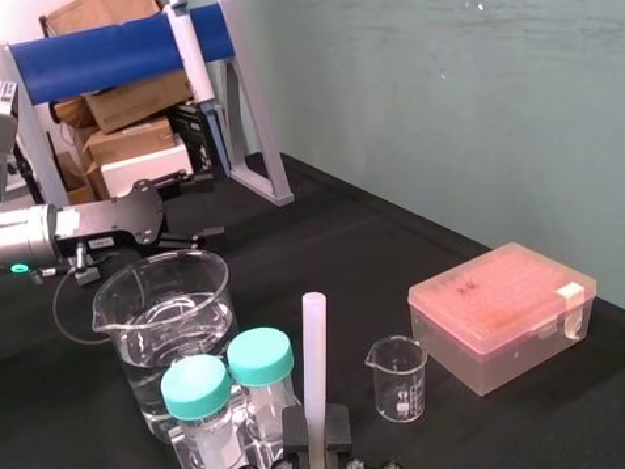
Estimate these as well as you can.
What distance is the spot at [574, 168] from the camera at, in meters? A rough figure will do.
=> about 0.76 m
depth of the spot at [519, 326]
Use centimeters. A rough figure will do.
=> about 37 cm
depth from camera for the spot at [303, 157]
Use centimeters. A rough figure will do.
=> about 149 cm
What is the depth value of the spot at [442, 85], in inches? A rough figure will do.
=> about 36 in
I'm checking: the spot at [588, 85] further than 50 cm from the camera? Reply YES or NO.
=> YES
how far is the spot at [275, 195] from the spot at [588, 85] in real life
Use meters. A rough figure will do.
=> about 0.44 m
